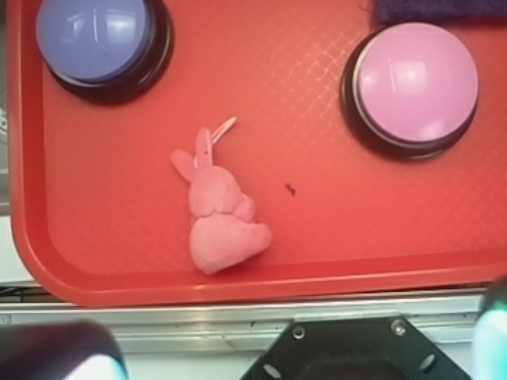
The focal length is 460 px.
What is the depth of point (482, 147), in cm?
32.4
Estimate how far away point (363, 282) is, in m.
0.308
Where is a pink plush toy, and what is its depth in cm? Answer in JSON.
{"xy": [218, 220], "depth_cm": 29.4}
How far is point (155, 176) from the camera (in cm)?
32.4
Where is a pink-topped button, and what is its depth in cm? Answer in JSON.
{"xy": [414, 88], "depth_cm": 29.7}
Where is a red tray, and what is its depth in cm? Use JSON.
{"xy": [288, 11], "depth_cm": 33.2}
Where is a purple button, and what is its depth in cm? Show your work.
Pixel: (99, 28)
Edge pixels: (36, 36), (155, 19)
Span in the image = √((155 − 36)² + (36 − 19)²) = 120 px
Actual span ≈ 8.3 cm
Depth = focal length × actual span ÷ span in the image = 460 × 8.3 ÷ 120 = 31.8 cm
